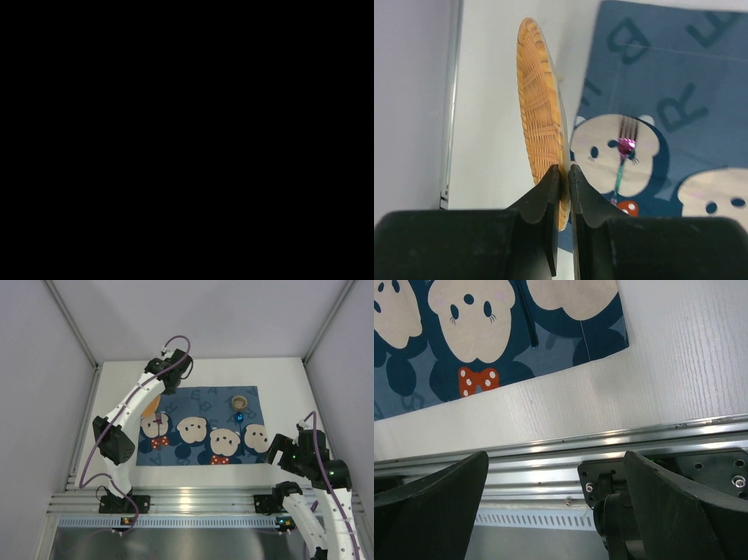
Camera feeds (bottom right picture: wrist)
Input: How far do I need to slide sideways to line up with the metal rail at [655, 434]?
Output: With respect to the gripper tips, the lateral displacement of the metal rail at [655, 434] is 12.0cm right.
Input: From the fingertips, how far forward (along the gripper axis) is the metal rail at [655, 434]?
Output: The forward distance from the fingertips along the approach axis to the metal rail at [655, 434] is 8.9cm.
